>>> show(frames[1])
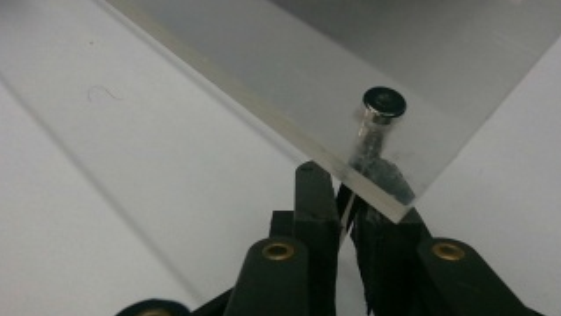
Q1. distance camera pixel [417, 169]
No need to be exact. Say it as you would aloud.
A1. thirteen centimetres

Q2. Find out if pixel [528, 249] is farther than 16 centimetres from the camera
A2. no

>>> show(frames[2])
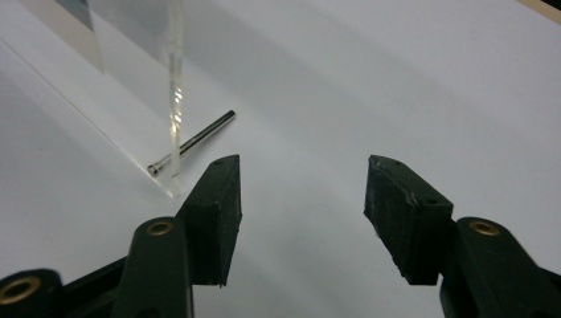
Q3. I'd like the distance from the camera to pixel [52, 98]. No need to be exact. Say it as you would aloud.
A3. nineteen centimetres

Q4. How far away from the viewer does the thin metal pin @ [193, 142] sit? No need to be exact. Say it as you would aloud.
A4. nineteen centimetres

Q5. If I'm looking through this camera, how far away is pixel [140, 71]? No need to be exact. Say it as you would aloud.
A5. twenty-one centimetres

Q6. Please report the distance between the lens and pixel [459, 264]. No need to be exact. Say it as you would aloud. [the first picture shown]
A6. six centimetres

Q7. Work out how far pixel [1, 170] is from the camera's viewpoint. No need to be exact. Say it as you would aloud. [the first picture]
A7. fifteen centimetres

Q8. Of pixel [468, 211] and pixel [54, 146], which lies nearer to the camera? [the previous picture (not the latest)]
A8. pixel [468, 211]

